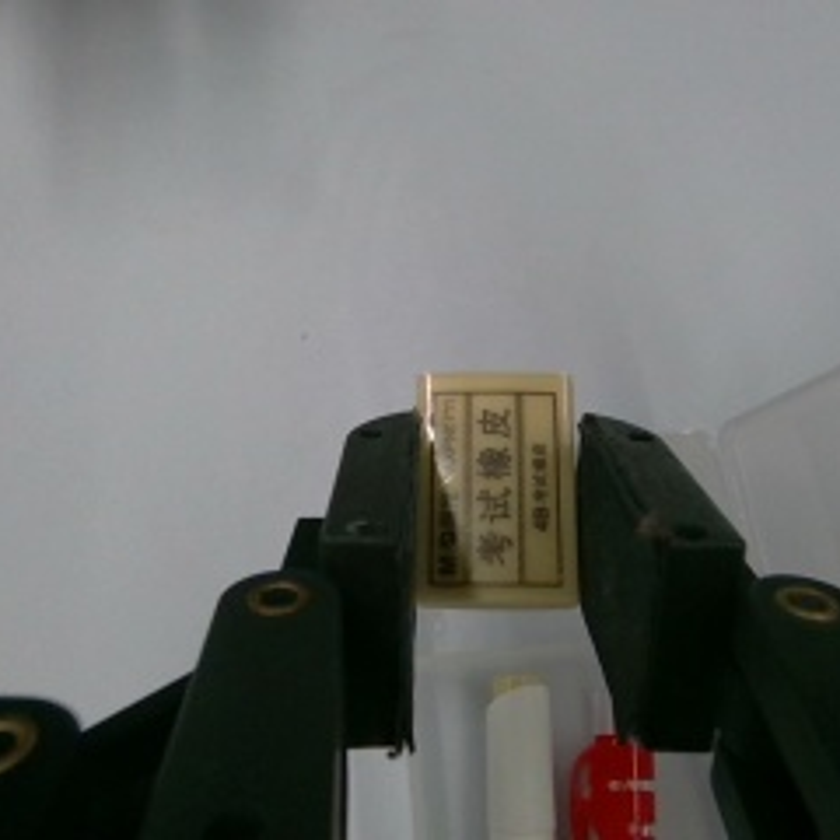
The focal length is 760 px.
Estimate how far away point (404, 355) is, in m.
0.196
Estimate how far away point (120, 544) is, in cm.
17.5
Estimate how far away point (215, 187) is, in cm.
21.4
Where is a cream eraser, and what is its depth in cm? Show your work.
Position in the image: (498, 505)
Endpoints: (497, 376), (497, 603)
Span in the image = 603 − 376 = 227 px
Physical span ≈ 2.9 cm
Distance = focal length × physical span / span in the image = 760 × 2.9 / 227 = 9.7 cm
